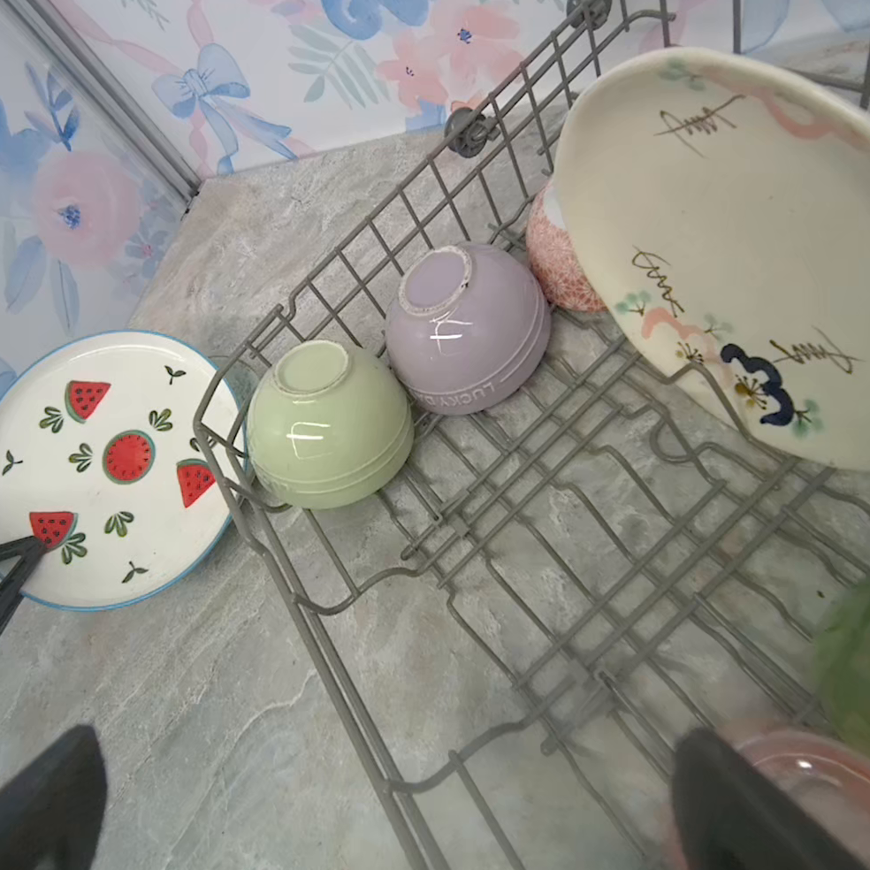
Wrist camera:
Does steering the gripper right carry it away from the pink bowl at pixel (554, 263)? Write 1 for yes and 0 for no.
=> 0
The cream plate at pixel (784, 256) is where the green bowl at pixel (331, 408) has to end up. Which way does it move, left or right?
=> Right
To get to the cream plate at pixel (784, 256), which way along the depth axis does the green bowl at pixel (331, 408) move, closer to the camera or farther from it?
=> Closer
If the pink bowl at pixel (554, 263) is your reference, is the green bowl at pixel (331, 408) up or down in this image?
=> Down
